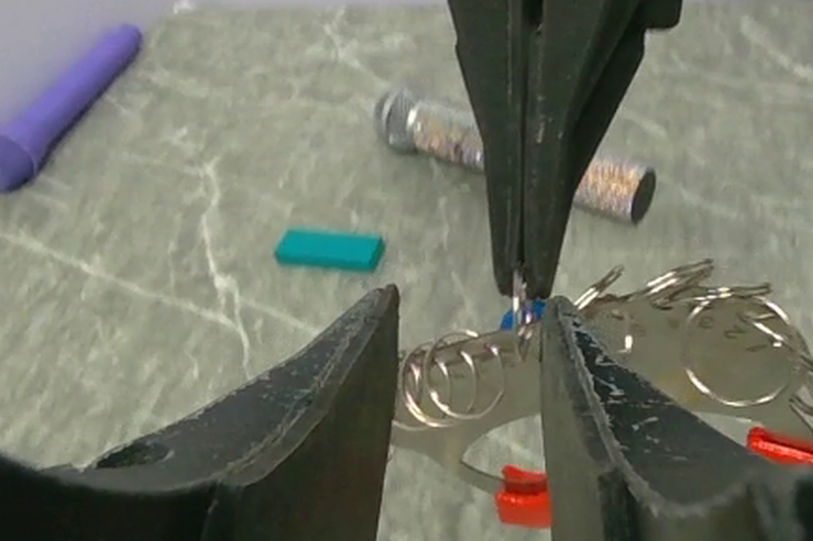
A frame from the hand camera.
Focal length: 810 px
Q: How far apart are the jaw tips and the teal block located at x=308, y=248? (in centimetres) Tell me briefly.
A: The distance separating the teal block located at x=308, y=248 from the fingertips is 44.3 centimeters.
